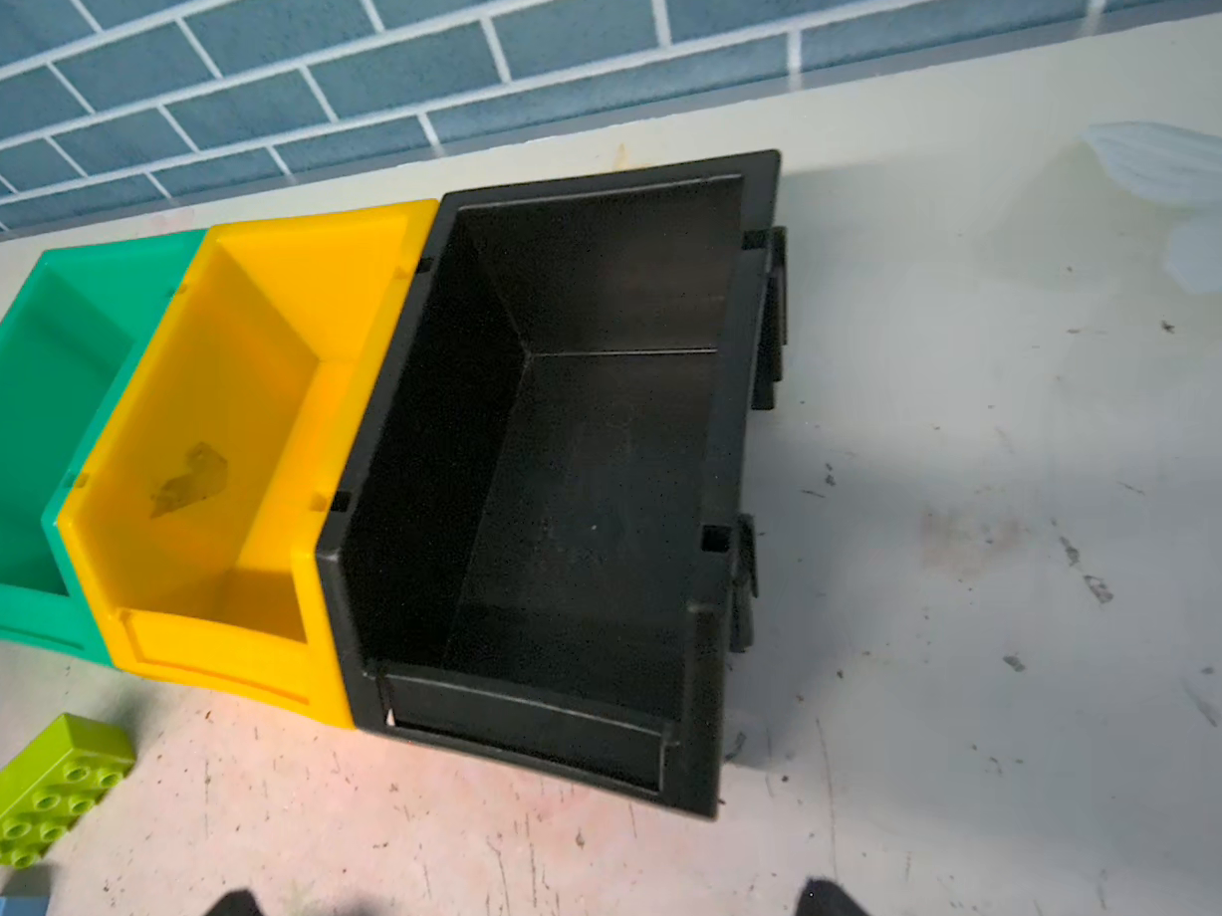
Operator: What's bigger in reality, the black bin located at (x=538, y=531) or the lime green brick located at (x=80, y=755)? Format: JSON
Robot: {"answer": "black bin"}
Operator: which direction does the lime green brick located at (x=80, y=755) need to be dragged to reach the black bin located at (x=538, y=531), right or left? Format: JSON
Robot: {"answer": "right"}
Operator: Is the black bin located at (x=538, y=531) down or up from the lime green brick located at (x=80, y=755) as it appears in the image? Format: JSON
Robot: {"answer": "up"}
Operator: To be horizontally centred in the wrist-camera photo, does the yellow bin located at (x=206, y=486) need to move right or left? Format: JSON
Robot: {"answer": "right"}
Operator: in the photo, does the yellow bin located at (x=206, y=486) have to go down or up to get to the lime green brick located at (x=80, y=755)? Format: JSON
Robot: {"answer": "down"}
